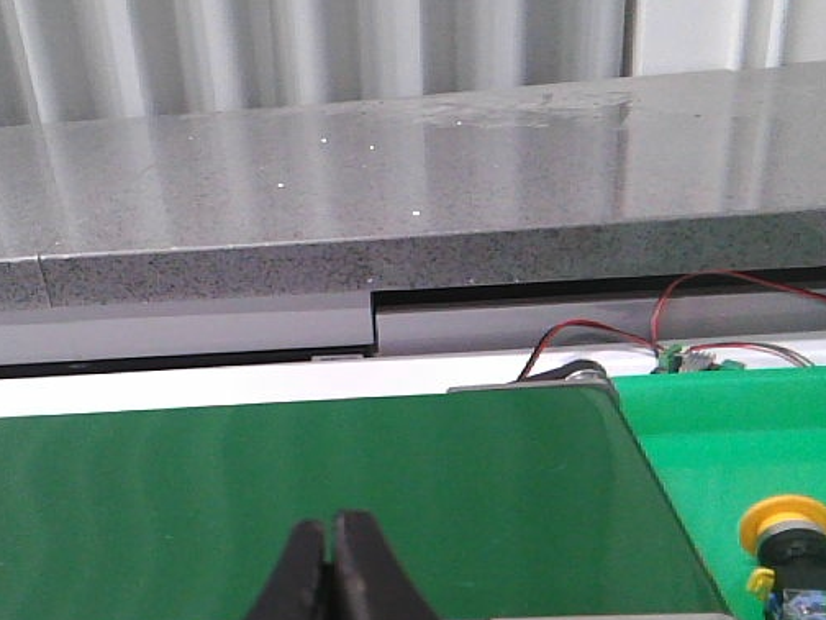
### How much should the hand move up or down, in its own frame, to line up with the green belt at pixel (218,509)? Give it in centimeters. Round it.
Move the gripper 10 cm down.

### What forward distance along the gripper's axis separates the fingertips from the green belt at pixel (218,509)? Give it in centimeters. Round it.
Something like 19 cm.

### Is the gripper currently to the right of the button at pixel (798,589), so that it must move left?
nope

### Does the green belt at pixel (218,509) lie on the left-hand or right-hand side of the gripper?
Left.

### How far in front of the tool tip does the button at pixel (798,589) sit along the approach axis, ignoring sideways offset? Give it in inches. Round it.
Around 7 in to go.

